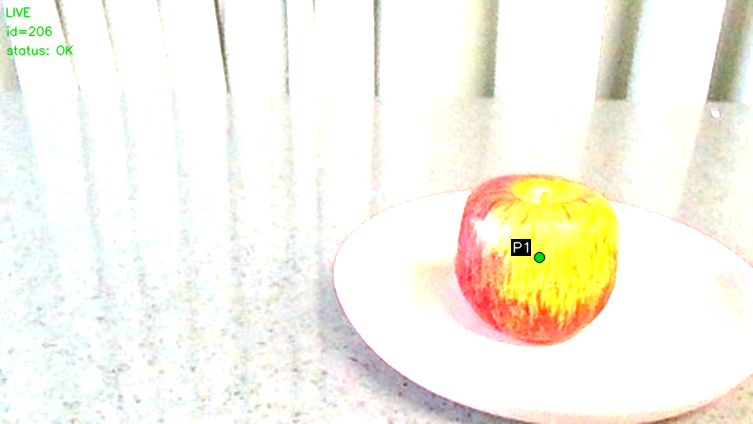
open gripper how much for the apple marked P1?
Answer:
6.7 cm
